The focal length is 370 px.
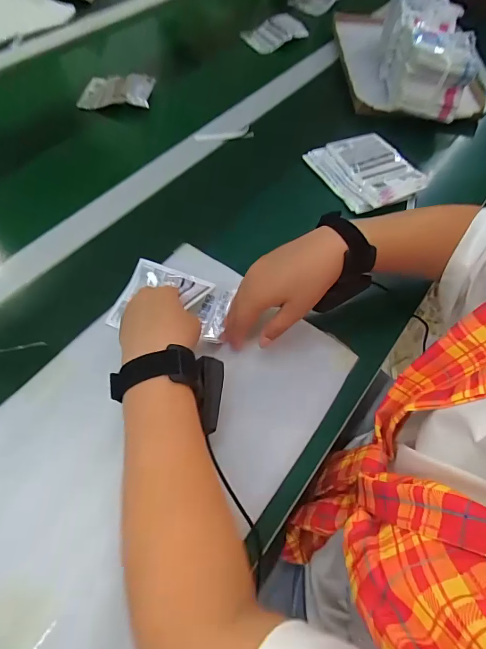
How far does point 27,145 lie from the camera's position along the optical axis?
876 millimetres

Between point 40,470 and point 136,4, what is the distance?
3.462 feet

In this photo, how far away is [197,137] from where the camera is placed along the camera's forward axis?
2.016 feet

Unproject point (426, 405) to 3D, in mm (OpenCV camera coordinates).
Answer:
(155, 68, 310)

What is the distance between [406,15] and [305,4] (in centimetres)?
36.9

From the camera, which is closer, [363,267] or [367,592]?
[367,592]

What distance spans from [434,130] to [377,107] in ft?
0.36

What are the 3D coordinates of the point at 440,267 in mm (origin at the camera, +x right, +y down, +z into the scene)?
(223, -65, 412)

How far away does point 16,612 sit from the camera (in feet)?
1.01

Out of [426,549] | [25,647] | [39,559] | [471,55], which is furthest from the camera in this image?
[471,55]

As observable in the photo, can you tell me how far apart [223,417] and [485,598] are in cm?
29.0

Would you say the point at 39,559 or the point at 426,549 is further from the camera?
the point at 39,559

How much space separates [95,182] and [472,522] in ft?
3.68

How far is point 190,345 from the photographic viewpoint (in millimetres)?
359

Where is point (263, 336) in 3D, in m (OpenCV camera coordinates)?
(0.022, 0.012, 0.392)

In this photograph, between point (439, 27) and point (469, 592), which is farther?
point (439, 27)

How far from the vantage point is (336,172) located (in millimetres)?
583

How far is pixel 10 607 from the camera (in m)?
0.31

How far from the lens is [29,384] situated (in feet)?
1.26

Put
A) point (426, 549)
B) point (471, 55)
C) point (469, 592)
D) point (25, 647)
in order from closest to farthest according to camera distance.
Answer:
1. point (469, 592)
2. point (426, 549)
3. point (25, 647)
4. point (471, 55)

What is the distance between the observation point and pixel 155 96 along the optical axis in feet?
2.47

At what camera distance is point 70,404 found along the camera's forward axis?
39.6cm

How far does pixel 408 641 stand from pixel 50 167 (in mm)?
1140
